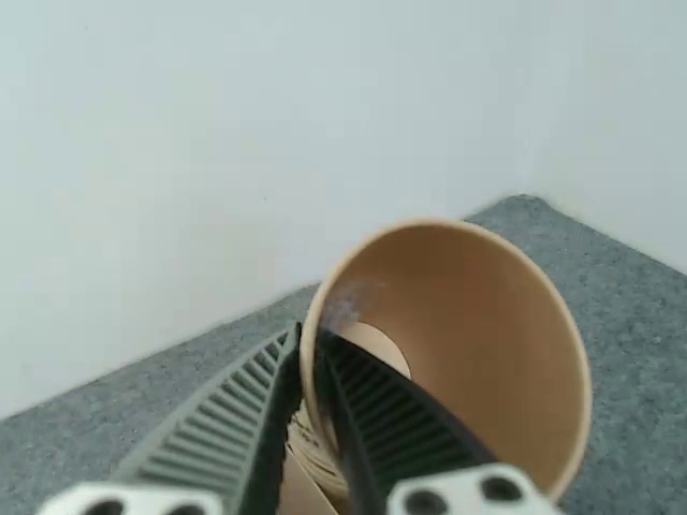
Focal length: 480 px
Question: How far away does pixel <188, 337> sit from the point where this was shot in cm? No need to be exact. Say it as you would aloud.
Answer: Fifty centimetres

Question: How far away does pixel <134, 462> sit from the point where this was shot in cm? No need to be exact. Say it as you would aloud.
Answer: Eight centimetres

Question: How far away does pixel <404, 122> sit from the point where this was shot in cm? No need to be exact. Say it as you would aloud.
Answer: Fifty-four centimetres

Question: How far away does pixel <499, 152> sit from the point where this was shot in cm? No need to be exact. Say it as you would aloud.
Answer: Sixty-seven centimetres

